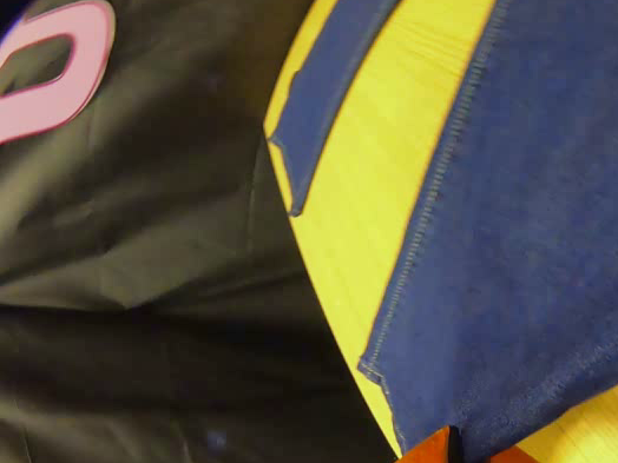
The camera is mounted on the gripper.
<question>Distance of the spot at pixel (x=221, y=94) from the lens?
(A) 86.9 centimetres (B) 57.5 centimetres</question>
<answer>(B)</answer>
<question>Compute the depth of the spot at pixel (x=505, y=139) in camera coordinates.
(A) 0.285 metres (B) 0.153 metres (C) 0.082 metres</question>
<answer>(B)</answer>
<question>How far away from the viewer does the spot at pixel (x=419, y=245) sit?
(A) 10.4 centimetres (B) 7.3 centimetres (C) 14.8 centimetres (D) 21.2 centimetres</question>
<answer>(D)</answer>
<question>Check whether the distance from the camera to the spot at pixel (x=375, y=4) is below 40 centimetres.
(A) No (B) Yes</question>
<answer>(B)</answer>
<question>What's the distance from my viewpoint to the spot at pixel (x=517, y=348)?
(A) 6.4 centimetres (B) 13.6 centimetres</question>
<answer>(B)</answer>
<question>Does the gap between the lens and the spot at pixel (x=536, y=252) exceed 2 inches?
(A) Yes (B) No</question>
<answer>(A)</answer>
